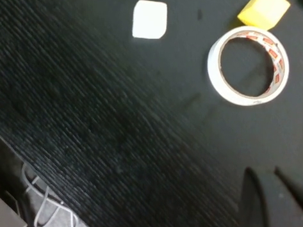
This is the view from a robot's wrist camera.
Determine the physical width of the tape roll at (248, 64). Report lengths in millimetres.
95
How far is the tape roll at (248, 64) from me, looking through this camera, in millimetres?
468
